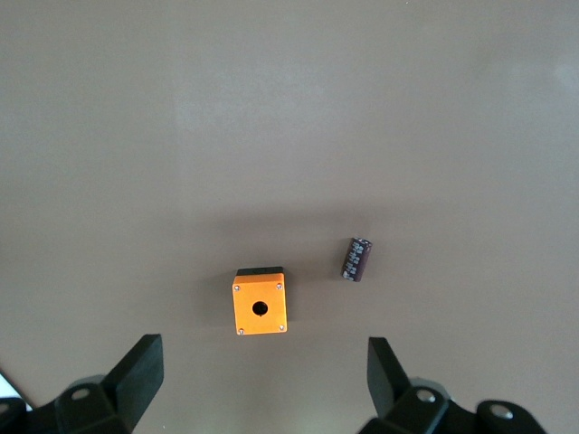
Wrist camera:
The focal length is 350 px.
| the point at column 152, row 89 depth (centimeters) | 48 |
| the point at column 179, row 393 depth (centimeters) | 58 |
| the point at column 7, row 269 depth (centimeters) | 53 |
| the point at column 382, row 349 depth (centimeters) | 13 |
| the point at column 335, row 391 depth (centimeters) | 59 |
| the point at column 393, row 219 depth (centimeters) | 53 |
